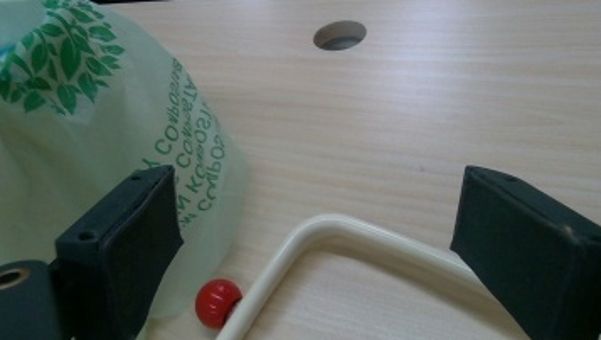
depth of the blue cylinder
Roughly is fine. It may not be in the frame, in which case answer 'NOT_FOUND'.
NOT_FOUND
Point to a cream loop handle, then give the depth in mm. It may not be in the frame, in which case answer 'NOT_FOUND'.
(364, 238), 211 millimeters
Please tell me the depth of point (85, 44) as seen from the camera. Roughly is fine.
145 millimeters
Give the 3D distance separating point (305, 9) and point (302, 93). Roughly is fine.
140 millimeters
Do you see a red knob anywhere?
yes
